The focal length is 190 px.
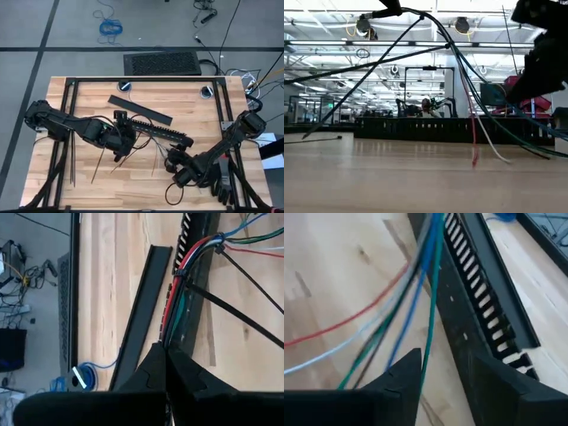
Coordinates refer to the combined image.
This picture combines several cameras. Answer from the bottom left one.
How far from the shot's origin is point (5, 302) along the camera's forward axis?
2686mm

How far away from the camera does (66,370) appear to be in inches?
20.85

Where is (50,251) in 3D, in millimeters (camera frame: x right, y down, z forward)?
(-1109, -823, 2362)

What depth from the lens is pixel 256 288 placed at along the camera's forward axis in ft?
0.945

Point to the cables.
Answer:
(181, 284)

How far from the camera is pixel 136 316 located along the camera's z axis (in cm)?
41.6

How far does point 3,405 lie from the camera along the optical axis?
2.590 metres

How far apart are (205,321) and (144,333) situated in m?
0.126

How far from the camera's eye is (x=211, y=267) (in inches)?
13.05

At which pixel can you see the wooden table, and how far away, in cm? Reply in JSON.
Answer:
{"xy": [111, 272], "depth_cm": 47.7}

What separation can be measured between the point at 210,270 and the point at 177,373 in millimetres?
300

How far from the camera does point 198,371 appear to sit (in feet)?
0.235

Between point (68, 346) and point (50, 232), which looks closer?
point (68, 346)

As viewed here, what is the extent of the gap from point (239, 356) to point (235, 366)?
0.058 ft

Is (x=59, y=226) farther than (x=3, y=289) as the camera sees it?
No

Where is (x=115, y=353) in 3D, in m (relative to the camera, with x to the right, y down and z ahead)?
(-0.060, 0.080, 0.442)

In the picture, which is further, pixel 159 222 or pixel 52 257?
pixel 52 257

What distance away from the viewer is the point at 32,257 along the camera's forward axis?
262.8 centimetres

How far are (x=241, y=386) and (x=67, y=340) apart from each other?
0.437 m

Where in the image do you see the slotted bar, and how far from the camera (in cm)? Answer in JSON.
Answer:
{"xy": [195, 302], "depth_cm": 30.5}
